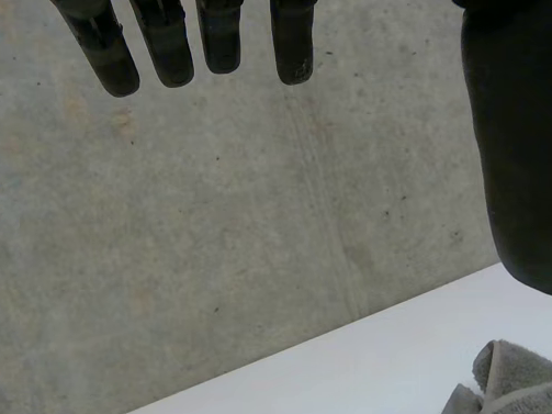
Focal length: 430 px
what's the real distance the concrete wall at pixel x=226, y=247 to pixel x=146, y=220
(Unit: inches)
Answer: Approx. 4.8 in.
Could you check if the concrete wall at pixel x=226, y=247 is closer to the camera than 50 in? True or false?
Answer: True.
What's farther from the viewpoint: pixel x=550, y=309 or pixel x=256, y=227?
Answer: Pixel x=256, y=227.
What's the distance to pixel x=146, y=220 from the camera position? (Unit: inches)
Answer: Approx. 25.0 in.
Depth of pixel x=302, y=120 from the viewer? (Unit: inches)
Answer: Approx. 26.2 in.
